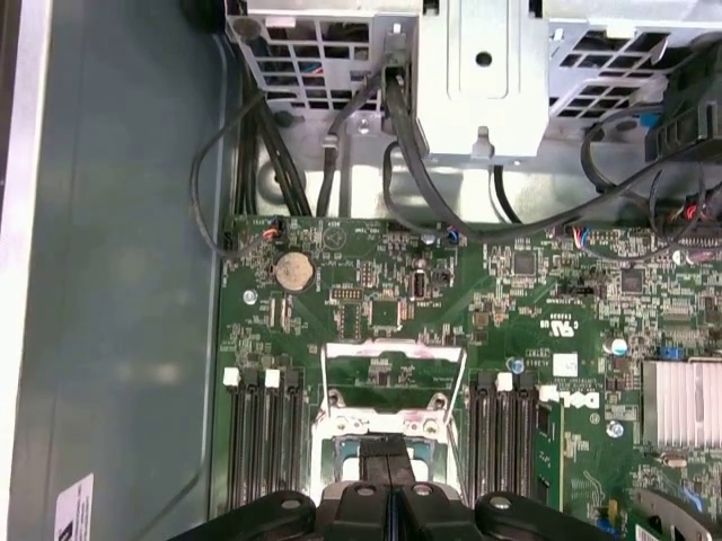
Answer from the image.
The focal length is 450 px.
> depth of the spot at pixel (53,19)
3.8 in.
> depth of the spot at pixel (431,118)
6.4 in.
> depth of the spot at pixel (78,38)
4.3 in.
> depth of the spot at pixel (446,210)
7.6 in.
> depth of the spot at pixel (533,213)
10.0 in.
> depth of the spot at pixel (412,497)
4.2 in.
